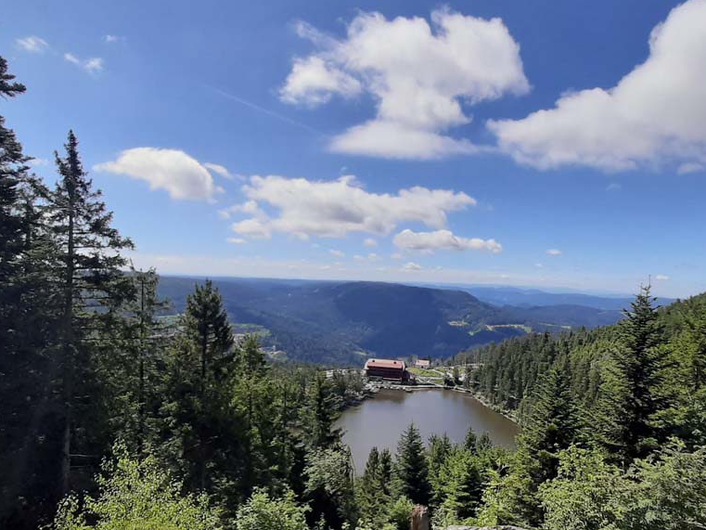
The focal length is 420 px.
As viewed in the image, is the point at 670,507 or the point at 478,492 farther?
the point at 478,492

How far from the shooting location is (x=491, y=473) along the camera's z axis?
31.6 ft

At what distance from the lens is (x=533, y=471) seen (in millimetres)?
16456

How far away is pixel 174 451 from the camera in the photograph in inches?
683

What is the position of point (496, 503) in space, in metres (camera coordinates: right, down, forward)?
(2.97, 4.87, 7.76)

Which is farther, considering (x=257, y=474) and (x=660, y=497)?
(x=257, y=474)

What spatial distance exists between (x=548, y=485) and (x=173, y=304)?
53.5 ft

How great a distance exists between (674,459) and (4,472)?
723 inches

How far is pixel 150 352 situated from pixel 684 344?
89.3 feet

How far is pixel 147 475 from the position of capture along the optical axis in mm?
10295

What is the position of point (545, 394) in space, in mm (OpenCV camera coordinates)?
(9000, 6102, 17843)

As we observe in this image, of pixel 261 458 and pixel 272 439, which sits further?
pixel 272 439

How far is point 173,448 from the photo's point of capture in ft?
57.0

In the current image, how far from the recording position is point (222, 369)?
66.3ft

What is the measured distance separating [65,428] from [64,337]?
11.1 feet

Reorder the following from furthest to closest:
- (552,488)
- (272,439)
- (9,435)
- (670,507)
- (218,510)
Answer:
(272,439)
(9,435)
(218,510)
(552,488)
(670,507)

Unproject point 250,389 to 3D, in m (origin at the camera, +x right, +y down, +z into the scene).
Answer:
(-5.25, 6.99, 23.38)

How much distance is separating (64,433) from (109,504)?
948 centimetres

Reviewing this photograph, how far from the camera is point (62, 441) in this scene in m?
16.1

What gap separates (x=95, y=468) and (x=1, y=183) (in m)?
10.5

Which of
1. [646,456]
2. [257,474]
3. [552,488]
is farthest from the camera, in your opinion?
[257,474]

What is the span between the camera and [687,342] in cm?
2133

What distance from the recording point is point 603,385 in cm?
1301
